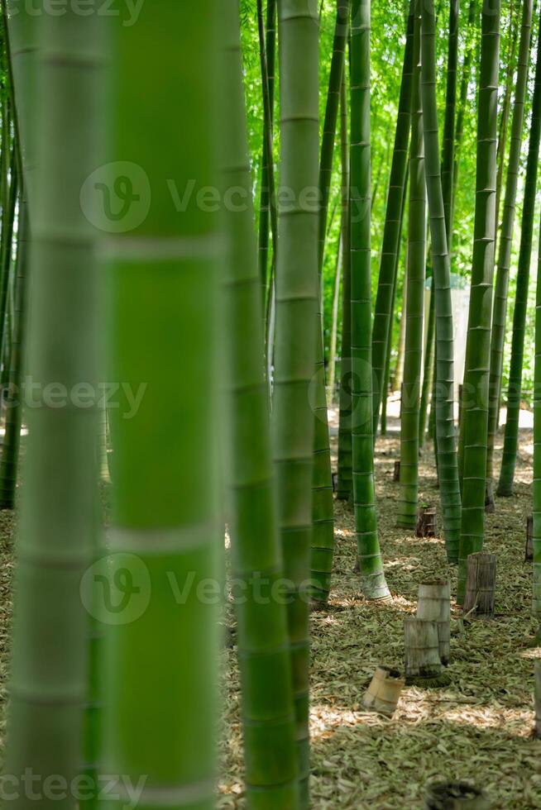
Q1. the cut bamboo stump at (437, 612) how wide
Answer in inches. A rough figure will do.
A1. Approximately 5 inches.

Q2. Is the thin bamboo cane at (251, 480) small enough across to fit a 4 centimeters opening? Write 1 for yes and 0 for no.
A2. 0

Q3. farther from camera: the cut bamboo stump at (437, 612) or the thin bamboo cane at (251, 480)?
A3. The cut bamboo stump, I'd say.

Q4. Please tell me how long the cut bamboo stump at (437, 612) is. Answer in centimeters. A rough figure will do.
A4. Looks like 32 centimeters.

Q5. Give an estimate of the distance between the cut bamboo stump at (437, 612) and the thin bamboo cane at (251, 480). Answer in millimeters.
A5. Around 2452 millimeters, point to point.

